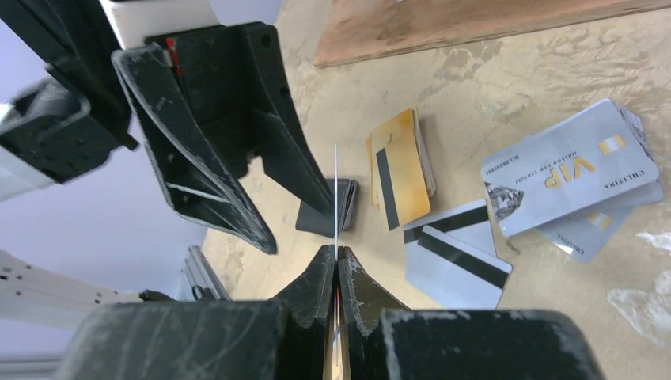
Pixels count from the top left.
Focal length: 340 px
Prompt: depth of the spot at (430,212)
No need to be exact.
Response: 0.31 m

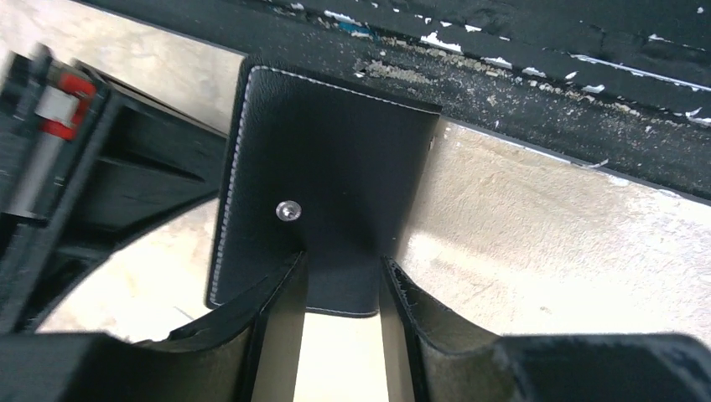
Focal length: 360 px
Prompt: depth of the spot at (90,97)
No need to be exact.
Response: 0.11 m

